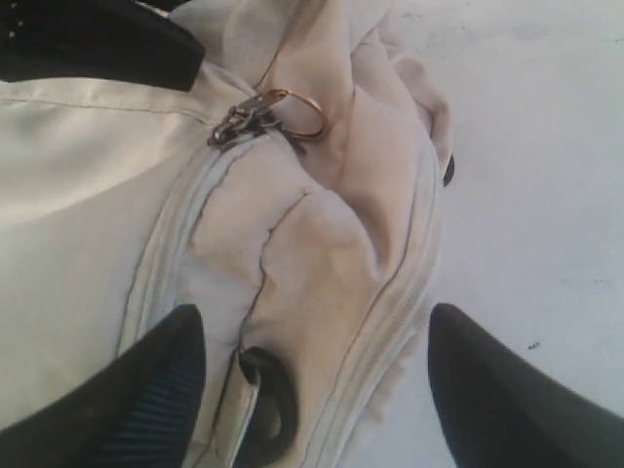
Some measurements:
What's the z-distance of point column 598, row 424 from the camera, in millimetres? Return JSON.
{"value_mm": 69}
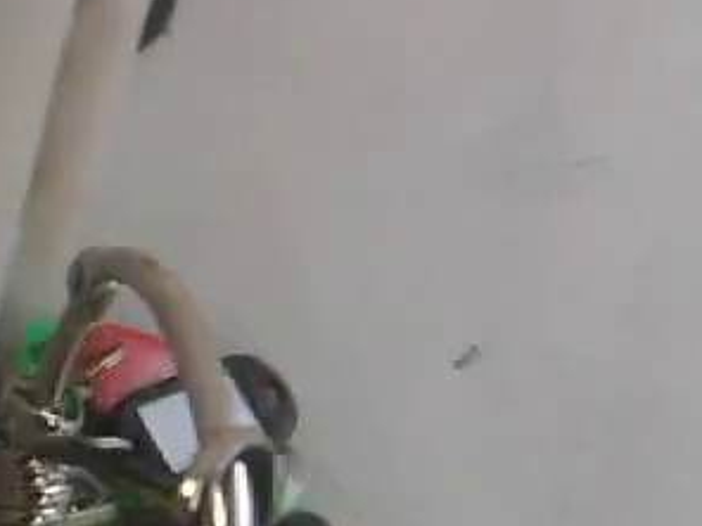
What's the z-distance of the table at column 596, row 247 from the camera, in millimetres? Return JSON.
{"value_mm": 279}
